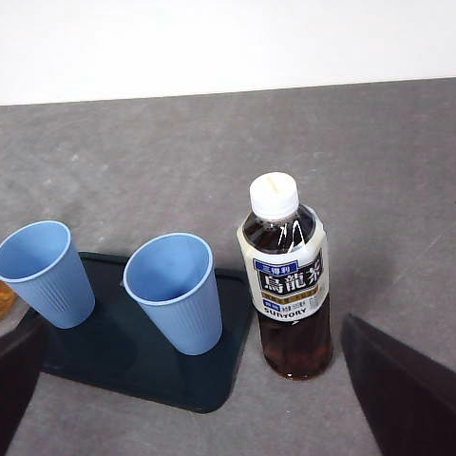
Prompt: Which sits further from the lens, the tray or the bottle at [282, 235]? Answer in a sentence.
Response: Of the bottle at [282, 235] and the tray, the one with the larger depth is the tray.

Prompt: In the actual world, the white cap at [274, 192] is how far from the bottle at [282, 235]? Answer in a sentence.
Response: The estimated distance from the bottle at [282, 235] to the white cap at [274, 192] is 3.0 centimeters.

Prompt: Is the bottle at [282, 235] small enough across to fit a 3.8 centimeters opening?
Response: No

